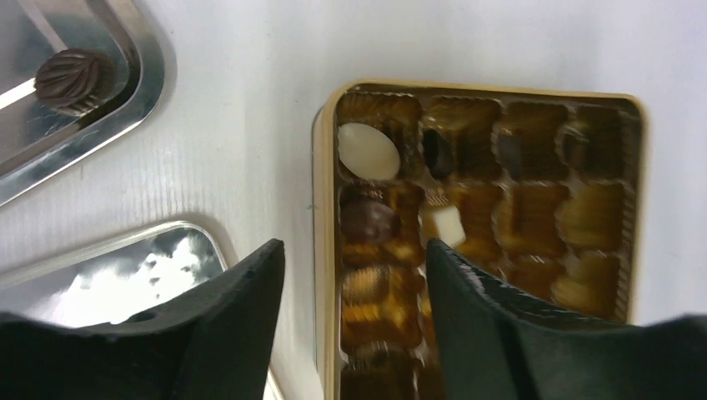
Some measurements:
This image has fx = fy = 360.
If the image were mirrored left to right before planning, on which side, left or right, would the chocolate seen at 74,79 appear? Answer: Right.
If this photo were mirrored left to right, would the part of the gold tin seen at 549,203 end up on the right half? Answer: No.
